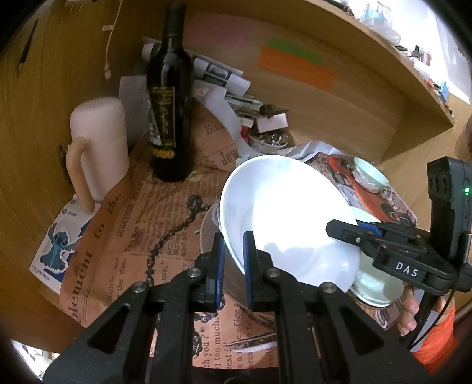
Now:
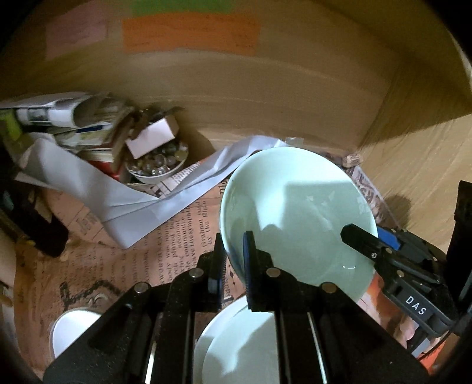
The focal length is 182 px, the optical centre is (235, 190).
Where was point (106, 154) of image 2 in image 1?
[249, 121]
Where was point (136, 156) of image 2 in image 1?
[260, 131]
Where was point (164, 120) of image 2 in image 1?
[284, 114]
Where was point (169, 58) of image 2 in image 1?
[285, 80]
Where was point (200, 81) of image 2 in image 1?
[298, 100]
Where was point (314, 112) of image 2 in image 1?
[355, 132]
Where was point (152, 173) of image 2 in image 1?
[272, 143]
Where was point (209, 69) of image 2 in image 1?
[305, 94]
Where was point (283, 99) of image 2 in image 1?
[339, 122]
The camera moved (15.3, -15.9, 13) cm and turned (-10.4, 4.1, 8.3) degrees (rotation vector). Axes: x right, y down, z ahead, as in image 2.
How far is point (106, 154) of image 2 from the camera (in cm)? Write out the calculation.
Same point in image 1: (249, 121)
Lens distortion: too large to triangulate
Depth ≈ 19.6 cm
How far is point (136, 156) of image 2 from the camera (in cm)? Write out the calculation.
Same point in image 1: (260, 131)
Lens distortion: too large to triangulate
Depth ≈ 23.9 cm
